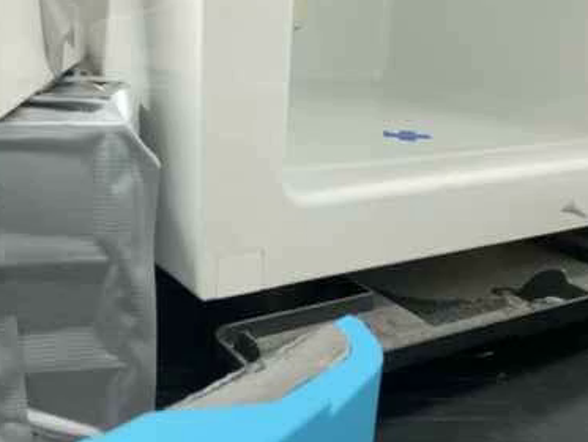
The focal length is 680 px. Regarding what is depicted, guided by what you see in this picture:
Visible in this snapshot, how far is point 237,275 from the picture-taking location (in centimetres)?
24.6

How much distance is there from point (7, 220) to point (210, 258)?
0.071 metres

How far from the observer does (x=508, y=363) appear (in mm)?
291

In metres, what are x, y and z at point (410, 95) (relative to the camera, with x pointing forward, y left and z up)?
(0.535, -0.089, 0.096)

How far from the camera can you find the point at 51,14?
0.753 feet

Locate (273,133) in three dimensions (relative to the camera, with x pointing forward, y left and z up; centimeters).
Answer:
(23.7, 0.7, 3.0)

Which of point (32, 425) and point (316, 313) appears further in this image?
point (316, 313)

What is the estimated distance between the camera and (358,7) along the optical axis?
22.96 inches

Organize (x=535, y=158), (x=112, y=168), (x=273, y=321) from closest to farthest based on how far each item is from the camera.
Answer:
(x=112, y=168)
(x=273, y=321)
(x=535, y=158)

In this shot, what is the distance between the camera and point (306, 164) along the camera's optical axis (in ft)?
0.987

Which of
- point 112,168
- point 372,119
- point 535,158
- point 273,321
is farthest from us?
point 372,119

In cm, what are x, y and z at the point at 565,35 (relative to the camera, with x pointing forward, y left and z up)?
(45.4, -17.2, 11.8)

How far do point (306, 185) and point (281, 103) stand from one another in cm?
4.1

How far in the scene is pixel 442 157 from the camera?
1.090ft

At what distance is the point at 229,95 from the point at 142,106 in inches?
1.88

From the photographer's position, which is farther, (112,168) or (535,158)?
(535,158)

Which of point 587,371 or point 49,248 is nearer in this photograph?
point 49,248

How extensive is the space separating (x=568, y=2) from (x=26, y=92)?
36.4 cm

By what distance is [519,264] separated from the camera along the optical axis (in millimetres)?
343

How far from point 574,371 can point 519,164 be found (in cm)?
9.5

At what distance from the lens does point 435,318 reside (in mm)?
282

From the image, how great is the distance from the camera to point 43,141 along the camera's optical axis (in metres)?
0.185

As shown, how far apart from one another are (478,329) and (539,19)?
0.284 meters
